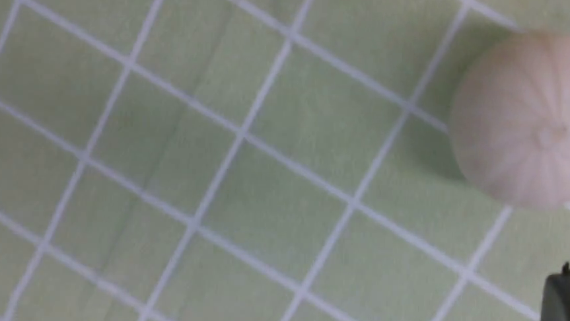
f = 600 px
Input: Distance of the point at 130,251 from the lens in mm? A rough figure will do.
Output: 239 millimeters
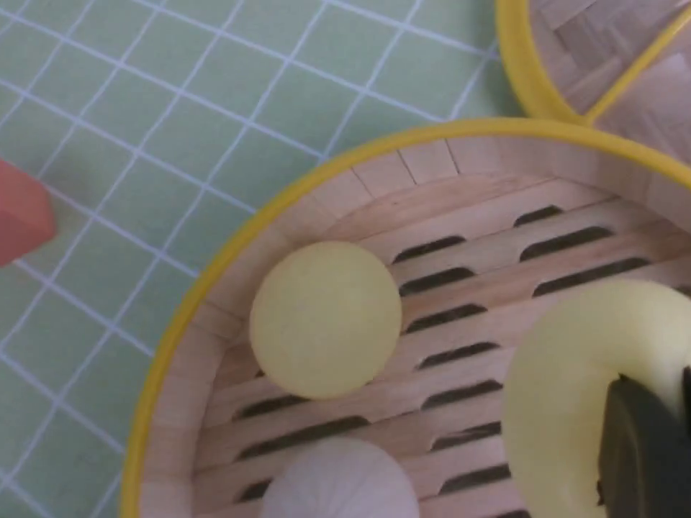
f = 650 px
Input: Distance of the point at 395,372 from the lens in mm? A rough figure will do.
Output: 242 millimeters
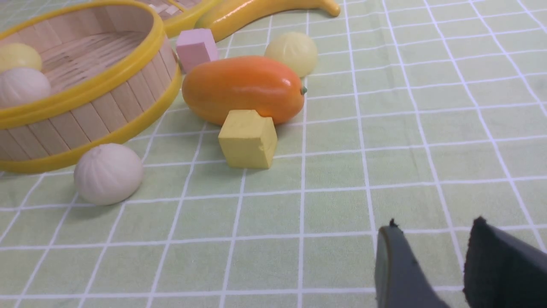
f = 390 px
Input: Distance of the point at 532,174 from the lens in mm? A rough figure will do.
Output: 262 millimeters
